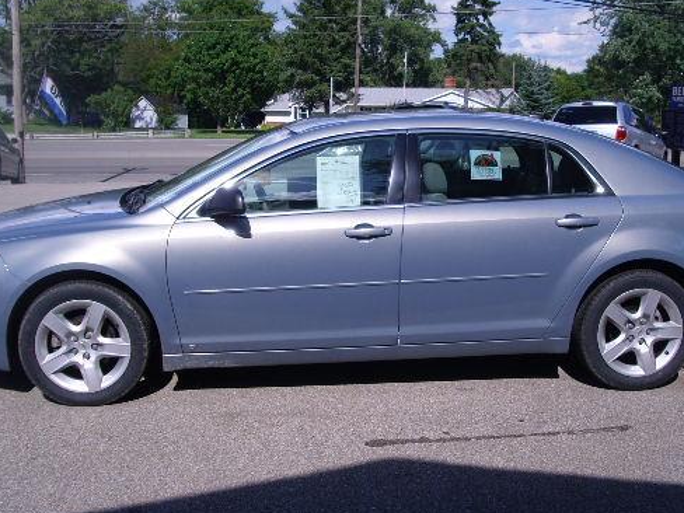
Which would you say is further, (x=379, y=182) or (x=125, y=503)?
(x=379, y=182)

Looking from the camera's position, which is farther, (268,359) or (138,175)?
(138,175)

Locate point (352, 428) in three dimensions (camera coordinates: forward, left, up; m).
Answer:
(5.10, -0.06, -0.93)

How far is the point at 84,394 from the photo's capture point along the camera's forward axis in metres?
5.41

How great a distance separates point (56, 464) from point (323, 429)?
137 cm

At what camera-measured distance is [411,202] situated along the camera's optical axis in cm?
543

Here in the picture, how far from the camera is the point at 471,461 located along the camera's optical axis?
464cm

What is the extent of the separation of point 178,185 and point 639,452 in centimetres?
306

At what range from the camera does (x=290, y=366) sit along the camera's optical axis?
6.24 m

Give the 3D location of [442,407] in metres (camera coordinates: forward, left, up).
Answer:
(5.41, -0.58, -0.87)

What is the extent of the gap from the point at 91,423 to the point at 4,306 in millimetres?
837

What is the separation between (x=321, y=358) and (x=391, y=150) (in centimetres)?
129

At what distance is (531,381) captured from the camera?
5853 mm

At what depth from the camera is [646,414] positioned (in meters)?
5.24

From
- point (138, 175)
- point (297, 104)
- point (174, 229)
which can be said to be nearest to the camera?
point (174, 229)

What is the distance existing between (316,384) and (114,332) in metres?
1.27

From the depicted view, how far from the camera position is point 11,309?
17.6ft

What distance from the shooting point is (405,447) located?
4.82 m

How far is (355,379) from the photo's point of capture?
19.5 ft

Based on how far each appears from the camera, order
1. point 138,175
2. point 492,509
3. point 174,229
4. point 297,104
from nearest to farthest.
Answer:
point 492,509 < point 174,229 < point 138,175 < point 297,104

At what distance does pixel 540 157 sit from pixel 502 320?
3.35 feet

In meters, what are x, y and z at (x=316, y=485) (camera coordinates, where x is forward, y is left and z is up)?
(4.40, 0.12, -1.07)

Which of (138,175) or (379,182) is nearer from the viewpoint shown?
(379,182)
